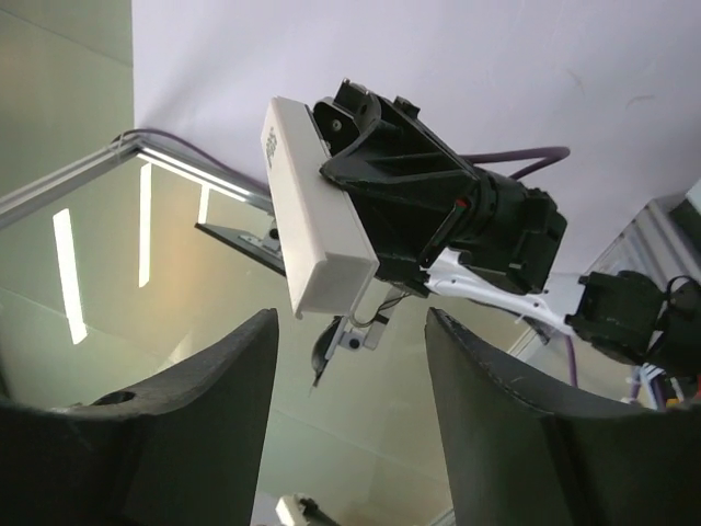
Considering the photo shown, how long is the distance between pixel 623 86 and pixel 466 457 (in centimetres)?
69.8

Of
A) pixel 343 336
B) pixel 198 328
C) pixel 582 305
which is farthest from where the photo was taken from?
pixel 198 328

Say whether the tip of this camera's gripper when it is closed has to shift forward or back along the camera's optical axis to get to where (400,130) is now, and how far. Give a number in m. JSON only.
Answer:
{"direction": "forward", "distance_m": 0.104}

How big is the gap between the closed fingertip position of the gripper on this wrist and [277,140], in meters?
0.100

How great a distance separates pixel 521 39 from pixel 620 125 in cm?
19.9

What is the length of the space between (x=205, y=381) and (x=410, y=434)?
169.4cm

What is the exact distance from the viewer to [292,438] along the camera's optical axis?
1.868 meters

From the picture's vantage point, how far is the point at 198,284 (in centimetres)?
148.3

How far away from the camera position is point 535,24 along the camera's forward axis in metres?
0.597

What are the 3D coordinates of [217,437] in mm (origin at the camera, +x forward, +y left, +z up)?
(83, 27, -34)

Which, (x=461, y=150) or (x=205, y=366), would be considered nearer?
(x=205, y=366)

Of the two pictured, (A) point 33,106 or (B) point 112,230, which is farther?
(B) point 112,230

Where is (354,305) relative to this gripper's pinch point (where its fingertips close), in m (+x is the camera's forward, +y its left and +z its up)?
(0.006, -0.001, 0.003)

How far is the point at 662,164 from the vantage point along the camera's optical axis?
0.655 meters

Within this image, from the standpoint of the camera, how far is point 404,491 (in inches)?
73.75

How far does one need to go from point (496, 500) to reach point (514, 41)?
68.3 centimetres

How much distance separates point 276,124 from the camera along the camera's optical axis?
21.0cm

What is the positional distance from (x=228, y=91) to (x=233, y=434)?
0.785 meters

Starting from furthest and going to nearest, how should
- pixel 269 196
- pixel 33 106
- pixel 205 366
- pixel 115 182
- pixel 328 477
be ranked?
pixel 328 477
pixel 115 182
pixel 33 106
pixel 269 196
pixel 205 366

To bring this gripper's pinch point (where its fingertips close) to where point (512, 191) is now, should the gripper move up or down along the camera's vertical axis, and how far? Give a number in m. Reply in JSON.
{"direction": "up", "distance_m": 0.071}

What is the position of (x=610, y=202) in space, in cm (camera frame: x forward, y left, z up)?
(71.2, -42.8, 10.6)

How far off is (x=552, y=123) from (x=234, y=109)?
0.547 meters

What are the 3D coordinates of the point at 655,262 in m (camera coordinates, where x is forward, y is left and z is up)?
(0.619, -0.439, 0.005)

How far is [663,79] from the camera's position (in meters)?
0.593

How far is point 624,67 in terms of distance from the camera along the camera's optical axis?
59.7cm

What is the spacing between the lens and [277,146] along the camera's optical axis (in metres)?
0.202
